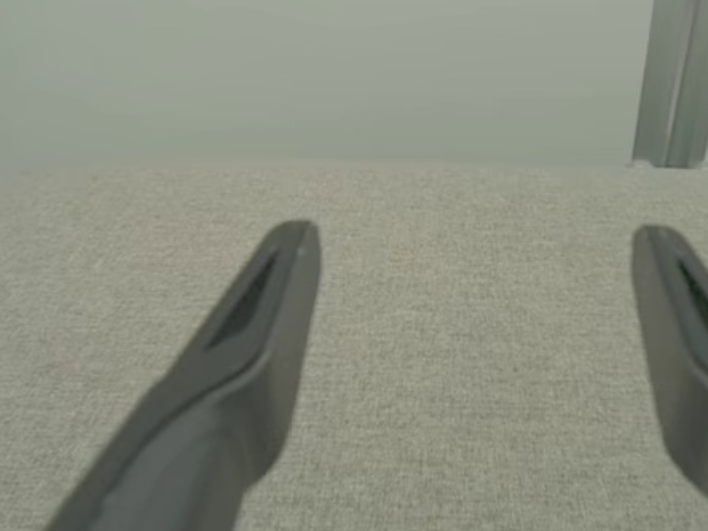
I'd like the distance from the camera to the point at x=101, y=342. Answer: 34.7 cm, roughly.
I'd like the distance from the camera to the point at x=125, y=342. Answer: 34.5 cm, roughly.
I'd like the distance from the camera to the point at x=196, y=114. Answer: 81.9 cm, roughly.
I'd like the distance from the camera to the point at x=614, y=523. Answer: 24.9 cm, roughly.
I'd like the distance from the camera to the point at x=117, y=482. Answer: 7.2 cm, roughly.
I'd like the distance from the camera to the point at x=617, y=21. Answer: 71.0 cm, roughly.
